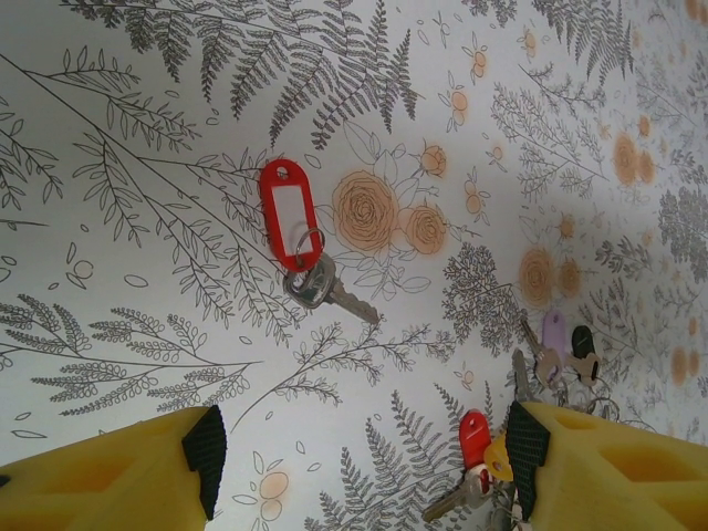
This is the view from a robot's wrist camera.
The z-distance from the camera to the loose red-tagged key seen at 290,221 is 0.185 m.
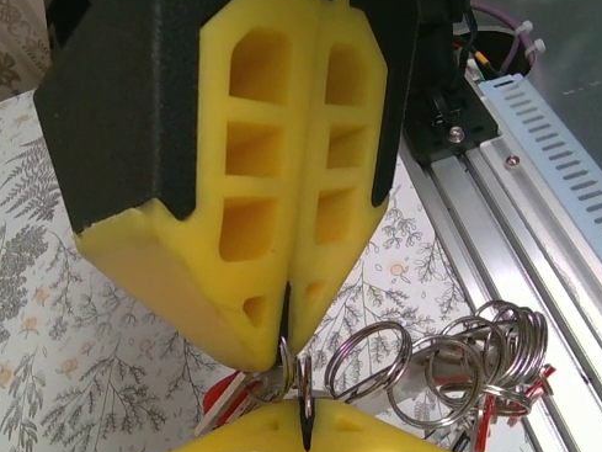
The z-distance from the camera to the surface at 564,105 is 0.402 m.
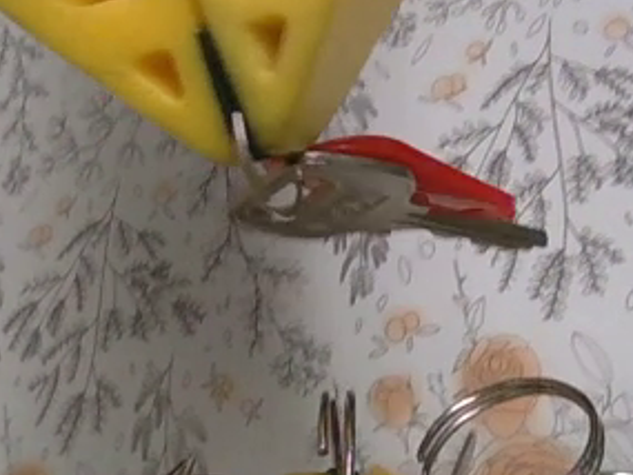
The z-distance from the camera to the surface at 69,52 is 0.096 m.
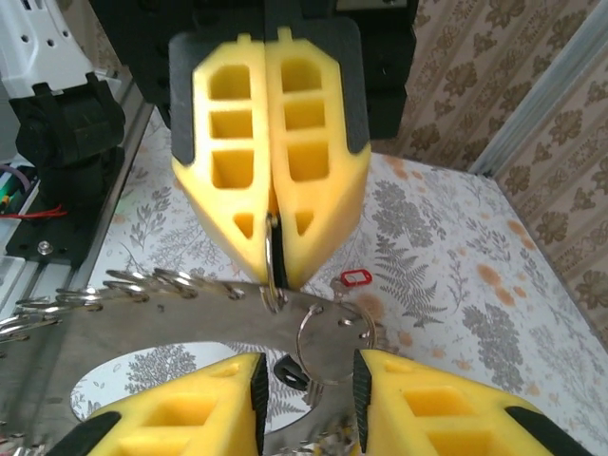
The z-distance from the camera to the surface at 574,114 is 0.696 m.
